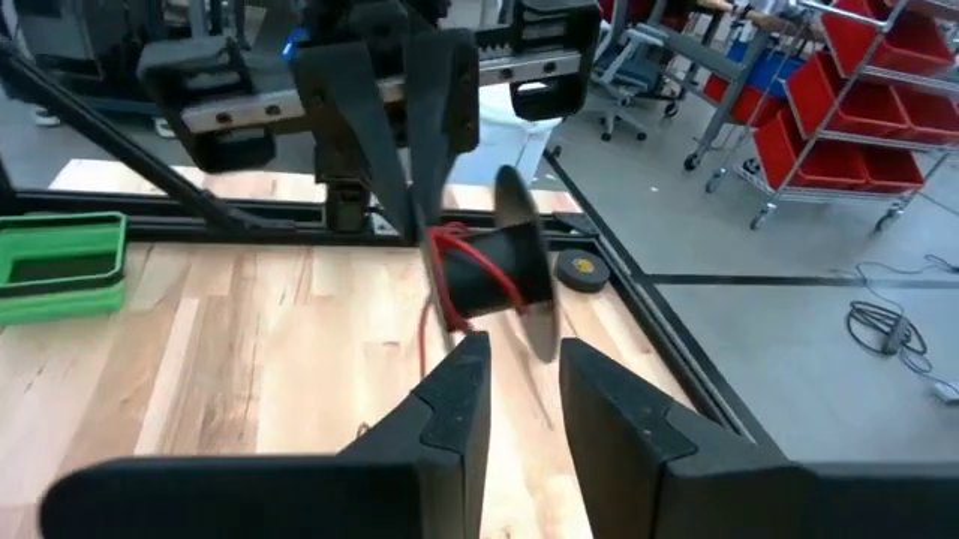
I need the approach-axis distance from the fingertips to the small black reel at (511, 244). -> 51 mm
